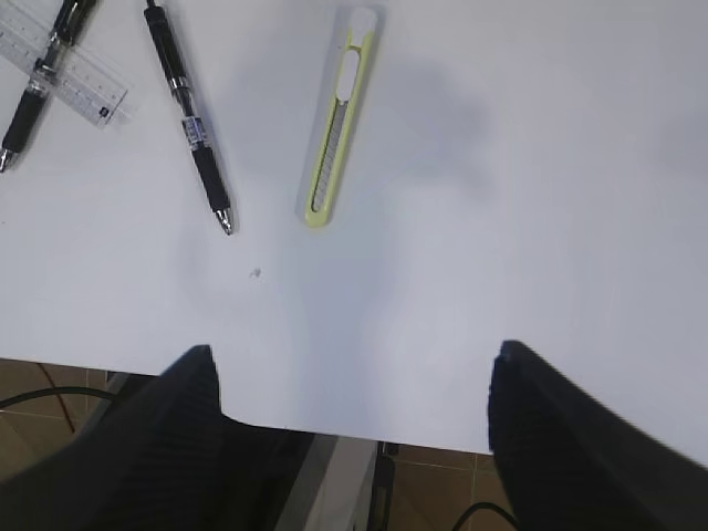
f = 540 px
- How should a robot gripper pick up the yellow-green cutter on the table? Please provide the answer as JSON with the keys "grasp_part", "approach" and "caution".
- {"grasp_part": "middle of the handle", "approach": "from above, with the jaws closing across its narrow width", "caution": "avoid pushing the slider or touching the blade end"}
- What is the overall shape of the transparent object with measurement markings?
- A flat, straight strip
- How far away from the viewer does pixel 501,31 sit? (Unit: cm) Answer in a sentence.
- Pixel 501,31 sits about 30.6 centimetres away.
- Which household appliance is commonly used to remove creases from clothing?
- An iron
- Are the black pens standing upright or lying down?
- Lying down
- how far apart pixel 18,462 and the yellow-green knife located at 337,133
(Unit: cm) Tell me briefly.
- Estimated: 148.3 centimetres.
